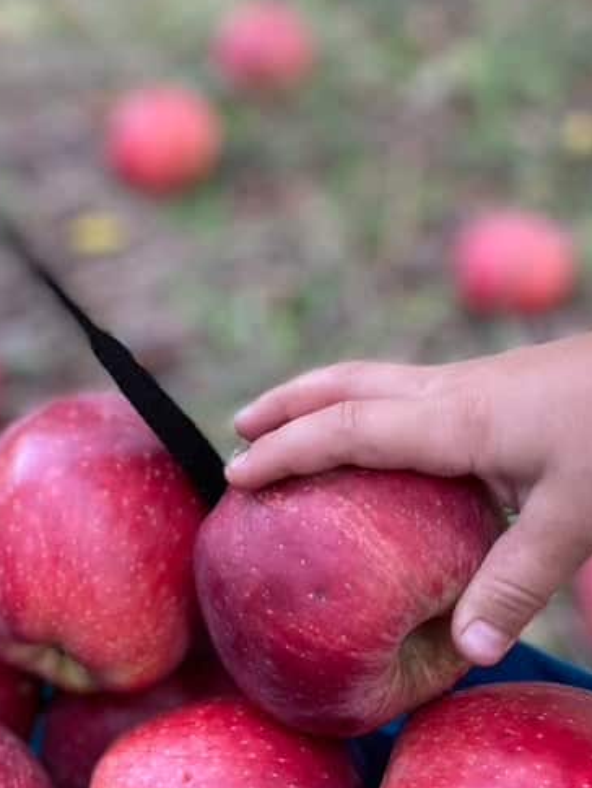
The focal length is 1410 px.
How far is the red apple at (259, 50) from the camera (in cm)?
98.7
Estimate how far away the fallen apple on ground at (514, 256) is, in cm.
81.2
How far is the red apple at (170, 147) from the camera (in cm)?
93.4
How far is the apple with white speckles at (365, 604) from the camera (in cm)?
34.9
